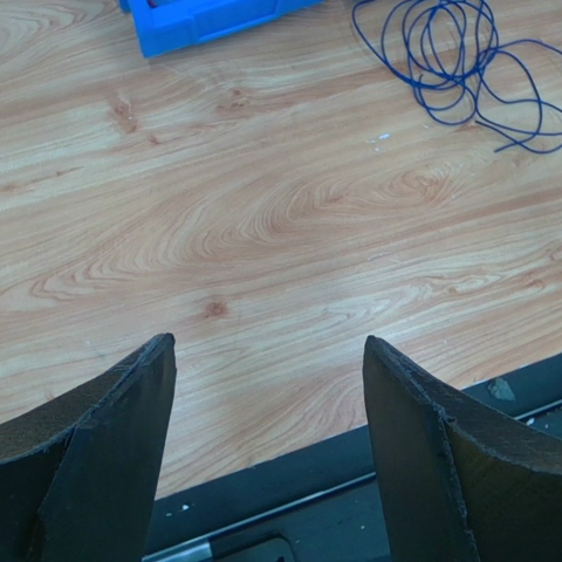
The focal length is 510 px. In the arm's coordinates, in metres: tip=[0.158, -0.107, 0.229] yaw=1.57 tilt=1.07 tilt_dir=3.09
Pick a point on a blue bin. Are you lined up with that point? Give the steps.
Blue bin: pixel (179, 24)
Where the gripper would land, going straight down: (241, 367)
Offset right in the picture ≈ -0.051 m
Offset up in the picture ≈ 0.242 m
Picture right, in the arm's axes = (cos(yaw), sin(yaw)) = (cos(1.57), sin(1.57)) = (0.001, 1.000)
Picture up, in the arm's axes = (-sin(yaw), cos(yaw)) = (-1.000, 0.001)
Move = offset right × picture right + offset up × picture up = -0.051 × (0.001, 1.000) + 0.242 × (-1.000, 0.001) = (-0.242, -0.051) m
Target = tip + move = (0.158, -0.107) + (-0.242, -0.051) = (-0.084, -0.158) m
Length of the move = √((-0.242)² + (-0.051)²) = 0.247 m
Lined up (within 0.02 m)? 0.247 ≥ 0.02, so no
